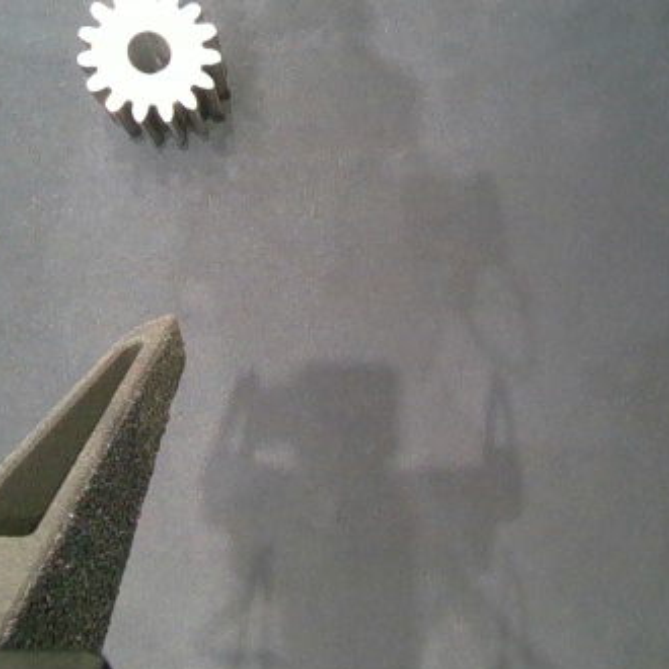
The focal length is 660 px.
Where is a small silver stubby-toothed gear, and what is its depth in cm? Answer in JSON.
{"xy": [153, 59], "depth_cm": 25.0}
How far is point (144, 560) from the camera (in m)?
0.264
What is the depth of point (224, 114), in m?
0.267
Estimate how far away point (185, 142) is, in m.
0.265
